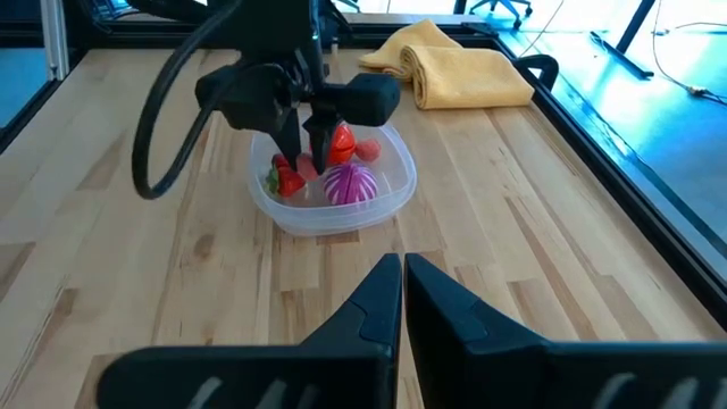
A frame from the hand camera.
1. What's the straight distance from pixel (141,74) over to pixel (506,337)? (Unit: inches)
About 26.7 in, straight-line.
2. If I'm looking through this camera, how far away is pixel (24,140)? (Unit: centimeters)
Maybe 44.6 cm.
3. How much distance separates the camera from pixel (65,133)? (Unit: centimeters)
Roughly 46.0 cm.
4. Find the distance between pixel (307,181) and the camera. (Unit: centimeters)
40.0 cm.
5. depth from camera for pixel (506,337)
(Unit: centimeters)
The depth is 6.0 cm.
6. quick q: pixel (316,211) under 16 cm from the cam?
No
